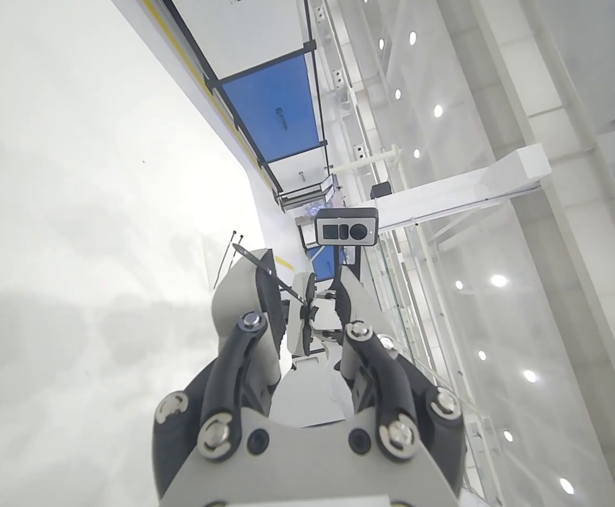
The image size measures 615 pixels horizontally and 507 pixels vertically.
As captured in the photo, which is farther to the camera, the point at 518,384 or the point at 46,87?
the point at 518,384

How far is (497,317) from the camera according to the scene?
3693mm

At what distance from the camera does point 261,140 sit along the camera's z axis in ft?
9.84

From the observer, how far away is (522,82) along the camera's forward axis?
2.73 metres

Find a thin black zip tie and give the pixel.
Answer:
(269, 274)

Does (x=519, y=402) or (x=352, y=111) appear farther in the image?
(x=352, y=111)

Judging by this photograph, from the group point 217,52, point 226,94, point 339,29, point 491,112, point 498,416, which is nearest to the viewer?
point 217,52

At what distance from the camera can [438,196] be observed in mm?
3148

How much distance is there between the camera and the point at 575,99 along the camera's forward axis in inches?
95.87

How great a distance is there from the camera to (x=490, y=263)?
372.9 centimetres

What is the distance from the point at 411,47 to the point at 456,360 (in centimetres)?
601.3

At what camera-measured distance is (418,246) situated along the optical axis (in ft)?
17.75

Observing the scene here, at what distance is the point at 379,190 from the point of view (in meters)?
4.58

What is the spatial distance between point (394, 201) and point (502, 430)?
171.29 inches

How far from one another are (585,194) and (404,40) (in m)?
4.11

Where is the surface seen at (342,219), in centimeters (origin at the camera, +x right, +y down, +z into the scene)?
(3.6, -3.5, 25.0)

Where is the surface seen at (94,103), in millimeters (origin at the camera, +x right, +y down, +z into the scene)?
(-214, -150, 251)

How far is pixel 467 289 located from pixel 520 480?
10.501 feet
